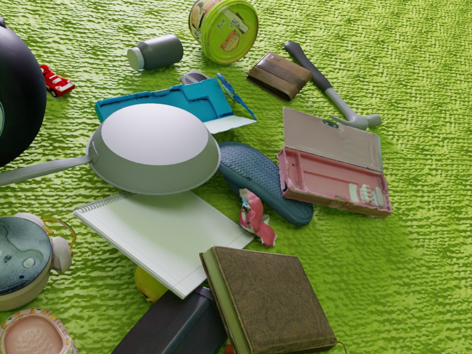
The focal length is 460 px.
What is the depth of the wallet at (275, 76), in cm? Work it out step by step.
Opposite edges: (256, 63), (302, 88)
Physical size across the view ≈ 11.5 cm
Apparent size = √((302 − 256)² + (88 − 63)²) = 52 px
Depth = focal length × physical size ÷ apparent size = 460 × 11.5 ÷ 52 = 101.7 cm
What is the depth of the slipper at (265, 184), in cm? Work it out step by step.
Opposite edges: (221, 158), (313, 207)
Physical size across the view ≈ 18.2 cm
Apparent size = √((313 − 221)² + (207 − 158)²) = 104 px
Depth = focal length × physical size ÷ apparent size = 460 × 18.2 ÷ 104 = 80.5 cm
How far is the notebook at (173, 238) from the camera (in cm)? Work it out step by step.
Opposite edges: (82, 204), (192, 291)
Physical size across the view ≈ 20.1 cm
Apparent size = √((192 − 82)² + (291 − 204)²) = 140 px
Depth = focal length × physical size ÷ apparent size = 460 × 20.1 ÷ 140 = 66.0 cm
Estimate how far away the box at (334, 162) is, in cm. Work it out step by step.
Opposite edges: (277, 157), (386, 179)
Physical size across the view ≈ 20.4 cm
Apparent size = √((386 − 277)² + (179 − 157)²) = 111 px
Depth = focal length × physical size ÷ apparent size = 460 × 20.4 ÷ 111 = 84.5 cm
